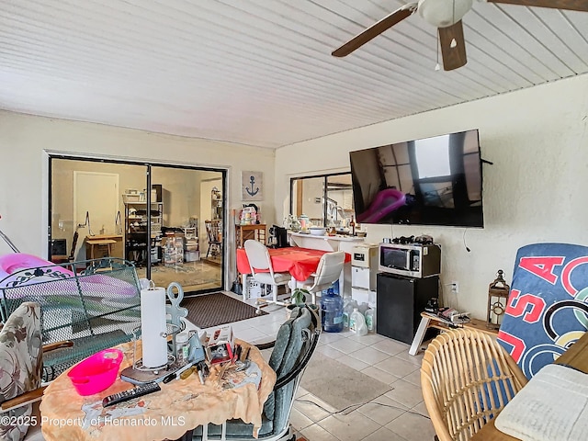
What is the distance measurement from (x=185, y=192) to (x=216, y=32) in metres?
3.92

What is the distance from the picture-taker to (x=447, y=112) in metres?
3.76

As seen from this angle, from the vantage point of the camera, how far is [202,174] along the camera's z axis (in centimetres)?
588

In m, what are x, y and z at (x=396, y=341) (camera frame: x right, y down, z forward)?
(1.11, 1.31, 3.78)

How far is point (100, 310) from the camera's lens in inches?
112

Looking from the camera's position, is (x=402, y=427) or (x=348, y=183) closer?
(x=402, y=427)

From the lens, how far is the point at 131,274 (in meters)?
3.21

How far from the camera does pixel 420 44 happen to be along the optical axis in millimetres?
2371

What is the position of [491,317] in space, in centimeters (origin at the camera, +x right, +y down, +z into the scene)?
(188, 92, 331)

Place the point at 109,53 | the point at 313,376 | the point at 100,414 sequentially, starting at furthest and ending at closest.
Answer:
1. the point at 313,376
2. the point at 109,53
3. the point at 100,414

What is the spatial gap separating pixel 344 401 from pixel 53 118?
4604mm

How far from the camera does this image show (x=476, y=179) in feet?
10.2

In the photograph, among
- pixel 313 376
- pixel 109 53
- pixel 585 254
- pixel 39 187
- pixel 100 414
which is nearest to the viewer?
pixel 100 414

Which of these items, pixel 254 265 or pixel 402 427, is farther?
pixel 254 265

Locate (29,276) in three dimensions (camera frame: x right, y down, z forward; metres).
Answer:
(-2.39, 0.50, 3.14)

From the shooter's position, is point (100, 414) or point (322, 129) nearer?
point (100, 414)

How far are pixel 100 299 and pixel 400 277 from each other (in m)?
2.88

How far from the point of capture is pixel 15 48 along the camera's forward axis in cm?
243

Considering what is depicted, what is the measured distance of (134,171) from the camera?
5.17 metres

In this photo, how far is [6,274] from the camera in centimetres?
334

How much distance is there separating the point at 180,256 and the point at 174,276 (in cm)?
34

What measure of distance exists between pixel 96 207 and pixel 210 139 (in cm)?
196

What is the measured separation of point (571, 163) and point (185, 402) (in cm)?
339
